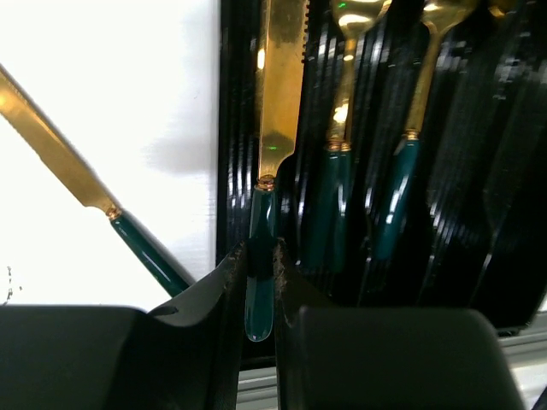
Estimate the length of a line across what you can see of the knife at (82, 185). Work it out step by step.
Physical size ≈ 1.5 cm
Opposite edges: (73, 194), (94, 175)
Apparent size = √((94 - 73)² + (194 - 175)²) = 28 px
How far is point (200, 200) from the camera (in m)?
0.19
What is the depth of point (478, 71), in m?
0.18
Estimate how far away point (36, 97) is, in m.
0.15
